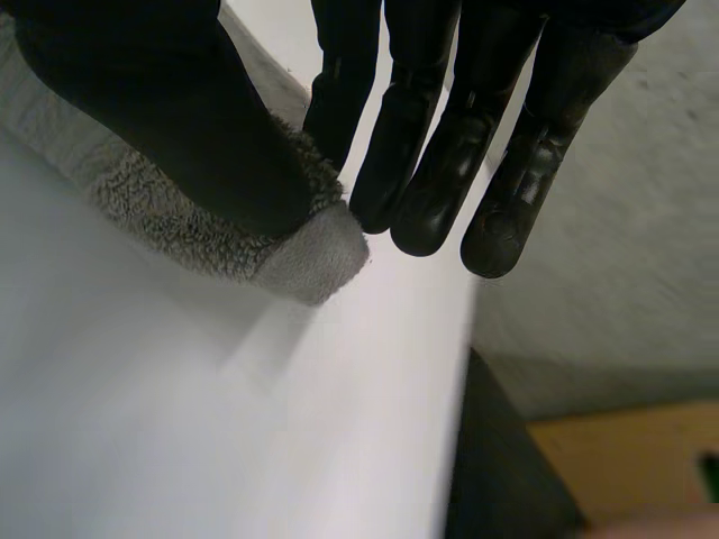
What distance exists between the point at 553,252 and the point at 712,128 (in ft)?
0.841

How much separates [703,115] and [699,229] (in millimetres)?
165

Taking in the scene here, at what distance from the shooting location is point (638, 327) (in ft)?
2.434

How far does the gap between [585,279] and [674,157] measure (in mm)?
224

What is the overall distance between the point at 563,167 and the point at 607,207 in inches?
3.53

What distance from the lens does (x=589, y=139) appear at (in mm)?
594

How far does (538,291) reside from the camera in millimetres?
767

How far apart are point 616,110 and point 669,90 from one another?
0.057 m

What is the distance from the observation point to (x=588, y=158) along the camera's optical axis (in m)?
0.609

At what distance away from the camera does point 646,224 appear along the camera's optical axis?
63.5cm

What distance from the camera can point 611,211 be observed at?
641mm

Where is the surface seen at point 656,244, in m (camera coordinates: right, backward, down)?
(0.444, -0.647, -0.032)

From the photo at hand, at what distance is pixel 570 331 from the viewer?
2.616 ft

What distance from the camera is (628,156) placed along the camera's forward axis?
0.591 meters

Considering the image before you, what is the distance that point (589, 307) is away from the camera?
751mm

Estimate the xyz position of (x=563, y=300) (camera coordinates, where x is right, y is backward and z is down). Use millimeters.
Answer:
(359, -761, 60)

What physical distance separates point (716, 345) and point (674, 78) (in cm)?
44.9

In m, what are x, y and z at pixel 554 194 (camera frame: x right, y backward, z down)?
(0.295, -0.653, -0.105)
